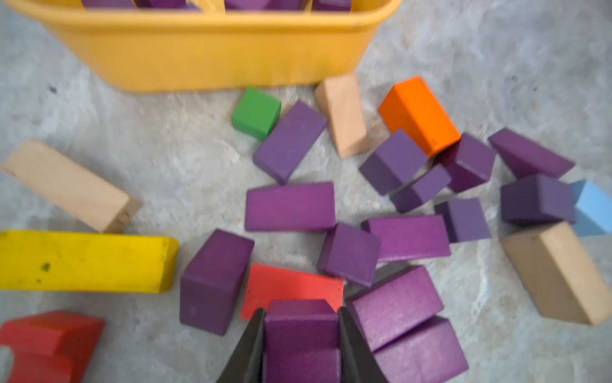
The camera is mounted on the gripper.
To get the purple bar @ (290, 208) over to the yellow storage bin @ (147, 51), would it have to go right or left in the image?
Left.
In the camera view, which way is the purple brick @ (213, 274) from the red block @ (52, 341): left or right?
Right.
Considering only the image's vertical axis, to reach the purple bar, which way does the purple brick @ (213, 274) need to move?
Up.
